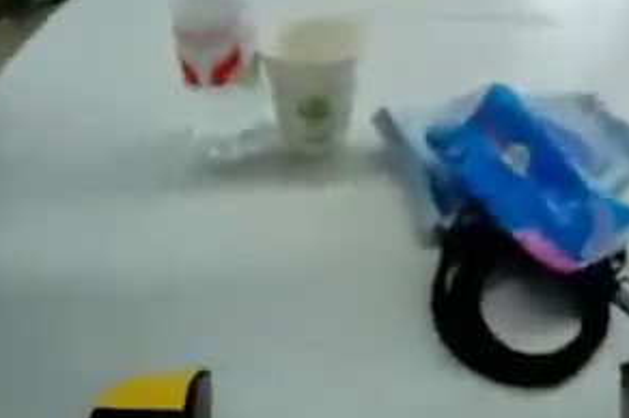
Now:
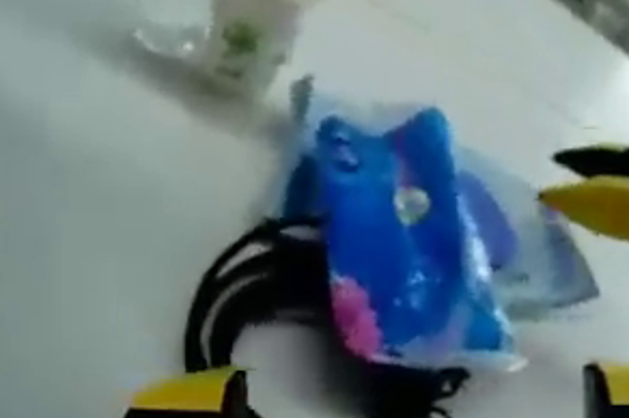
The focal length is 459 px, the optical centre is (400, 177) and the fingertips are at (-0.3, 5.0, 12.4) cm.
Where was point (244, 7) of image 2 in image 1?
[307, 83]
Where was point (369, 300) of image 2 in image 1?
[542, 235]
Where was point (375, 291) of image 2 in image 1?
[541, 227]
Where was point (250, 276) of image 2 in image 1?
[451, 271]
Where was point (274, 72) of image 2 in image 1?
[349, 119]
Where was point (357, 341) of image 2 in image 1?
[557, 263]
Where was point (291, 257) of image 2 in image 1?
[468, 239]
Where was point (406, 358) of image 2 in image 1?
[589, 258]
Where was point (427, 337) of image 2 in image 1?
[591, 236]
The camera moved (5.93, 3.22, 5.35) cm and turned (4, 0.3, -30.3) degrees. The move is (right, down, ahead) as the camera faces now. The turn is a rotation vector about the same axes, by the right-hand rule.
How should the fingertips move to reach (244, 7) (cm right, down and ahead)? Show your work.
Match in image 1: (307, 83)
Lens distortion: too large to triangulate
Estimated depth ≈ 22.8 cm
Right of the camera ≈ -8.5 cm
Down from the camera ≈ -9.3 cm
Offset = (right, down, depth) - fingertips = (-8.5, -9.3, 22.8) - (-0.3, 5.0, 12.4) = (-8.2, -14.3, 10.4) cm
If I closed now, would that point be between the fingertips? no
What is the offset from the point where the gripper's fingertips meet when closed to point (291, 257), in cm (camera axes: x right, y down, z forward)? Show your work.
Match in image 1: (468, 239)
Lens distortion: small
Corrected for the turn = (468, 239) rotated by (-4, -0.3, 30.3) degrees = (417, 296)
Disparity in x = 417 - 291 = 126 px
Pixels from centre = 417 - 400 = 17 px
Depth = (focal length · move right - pixels from centre · move ahead) / disparity = (459 · 5.93 - 17 · 5.35) / 126 = (2721.87 - 90.95) / 126 = 2630.92 / 126 = 20.9 cm
Right of the camera ≈ -5.1 cm
Down from the camera ≈ 3.8 cm
Offset = (right, down, depth) - fingertips = (-5.1, 3.8, 20.9) - (-0.3, 5.0, 12.4) = (-4.8, -1.2, 8.5) cm
If I closed now, would that point be between the fingertips? no
